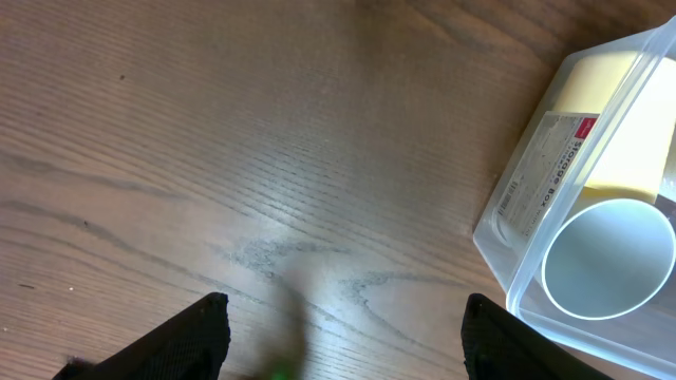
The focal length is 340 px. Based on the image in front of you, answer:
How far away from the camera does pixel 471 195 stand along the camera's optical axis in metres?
0.279

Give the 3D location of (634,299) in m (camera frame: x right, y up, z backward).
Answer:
(0.177, -0.066, -0.205)

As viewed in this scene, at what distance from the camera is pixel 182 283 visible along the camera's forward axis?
30.4 centimetres

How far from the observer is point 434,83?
255 mm

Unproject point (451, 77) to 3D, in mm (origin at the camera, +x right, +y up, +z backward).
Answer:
(82, 84, -253)

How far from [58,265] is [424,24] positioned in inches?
14.36

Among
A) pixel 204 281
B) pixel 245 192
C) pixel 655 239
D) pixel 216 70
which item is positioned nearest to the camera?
pixel 655 239

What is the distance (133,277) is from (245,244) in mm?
108

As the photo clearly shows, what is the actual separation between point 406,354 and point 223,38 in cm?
31.2

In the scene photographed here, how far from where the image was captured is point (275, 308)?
31.0 centimetres

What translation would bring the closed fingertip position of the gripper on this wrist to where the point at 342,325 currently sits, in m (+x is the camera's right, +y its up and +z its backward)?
(0.003, -0.090, -0.219)

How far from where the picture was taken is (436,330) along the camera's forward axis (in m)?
0.315

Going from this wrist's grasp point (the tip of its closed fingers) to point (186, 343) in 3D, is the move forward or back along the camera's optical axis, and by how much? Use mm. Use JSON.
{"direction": "back", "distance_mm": 20}

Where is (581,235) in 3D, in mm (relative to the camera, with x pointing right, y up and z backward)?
(158, -30, -223)

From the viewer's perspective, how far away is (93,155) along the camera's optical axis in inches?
10.73

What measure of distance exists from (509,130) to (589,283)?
11.9cm

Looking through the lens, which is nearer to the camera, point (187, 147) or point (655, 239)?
point (655, 239)

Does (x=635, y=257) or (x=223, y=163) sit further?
(x=223, y=163)

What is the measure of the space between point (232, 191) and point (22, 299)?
8.97 inches

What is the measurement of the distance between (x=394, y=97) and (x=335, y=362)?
0.248 metres

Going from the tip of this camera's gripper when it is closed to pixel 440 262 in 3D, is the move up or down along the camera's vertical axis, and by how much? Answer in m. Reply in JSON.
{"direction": "down", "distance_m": 0.028}

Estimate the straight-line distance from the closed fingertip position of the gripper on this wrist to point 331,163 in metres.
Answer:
0.186

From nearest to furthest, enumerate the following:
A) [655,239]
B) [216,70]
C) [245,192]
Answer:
[655,239]
[216,70]
[245,192]

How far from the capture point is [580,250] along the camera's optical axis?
22.2cm

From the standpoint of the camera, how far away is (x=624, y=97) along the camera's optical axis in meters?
0.166

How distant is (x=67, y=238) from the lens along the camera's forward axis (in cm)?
29.3

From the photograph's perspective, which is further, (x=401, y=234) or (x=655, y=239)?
(x=401, y=234)
